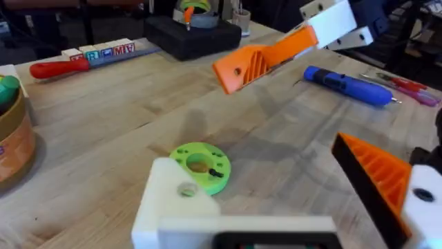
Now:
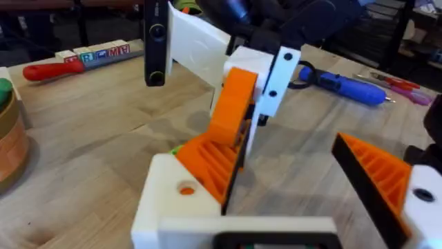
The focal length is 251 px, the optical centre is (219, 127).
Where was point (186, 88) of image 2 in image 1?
[191, 87]
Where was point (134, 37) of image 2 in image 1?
[139, 35]
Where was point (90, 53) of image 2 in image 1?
[96, 52]
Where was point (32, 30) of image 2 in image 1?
[39, 29]
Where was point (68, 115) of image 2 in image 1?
[74, 112]
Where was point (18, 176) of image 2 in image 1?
[25, 172]
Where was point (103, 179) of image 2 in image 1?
[108, 176]
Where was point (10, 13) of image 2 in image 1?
[17, 12]
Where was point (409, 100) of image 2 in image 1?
[415, 101]
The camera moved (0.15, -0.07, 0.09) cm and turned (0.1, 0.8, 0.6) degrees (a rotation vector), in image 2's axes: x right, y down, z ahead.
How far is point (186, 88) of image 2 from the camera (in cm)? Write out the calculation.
Same point in image 1: (191, 87)
Lens distortion: small
Corrected for the turn = (191, 87) rotated by (-0.1, -0.8, -0.6) degrees = (187, 88)
Disparity in x = 187 - 186 = 1 px, too small to triangulate
Depth by eye ≈ 54.6 cm
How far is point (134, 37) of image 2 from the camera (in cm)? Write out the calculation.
Same point in image 1: (139, 35)
Lens distortion: small
Corrected for the turn = (139, 35) rotated by (-0.1, -0.8, -0.6) degrees = (134, 36)
Disparity in y = 36 - 37 = -1 px, too small to triangulate
Depth by eye ≈ 275.6 cm
